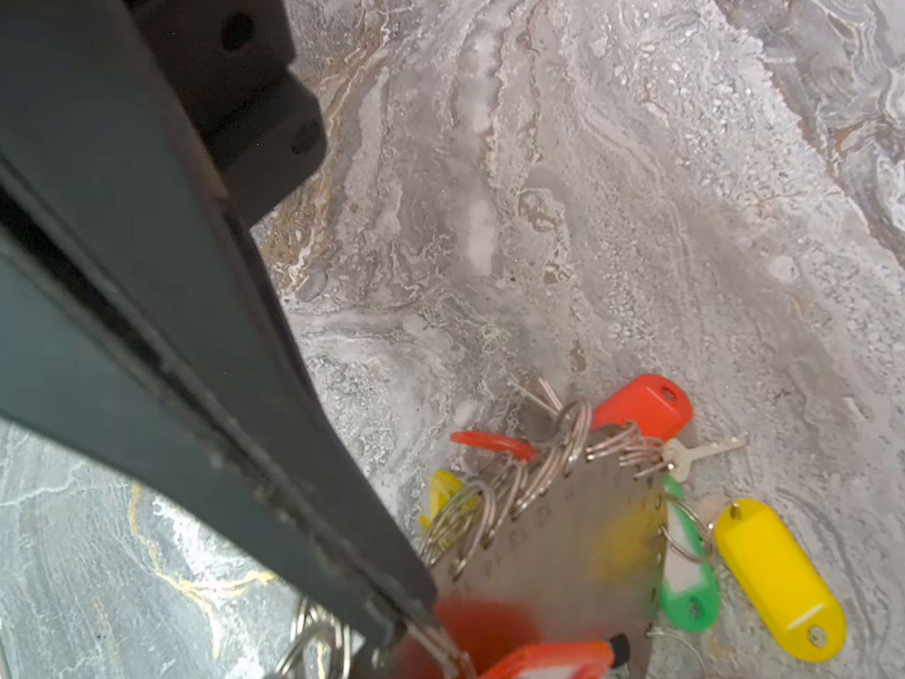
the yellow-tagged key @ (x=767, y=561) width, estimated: 0.8 in
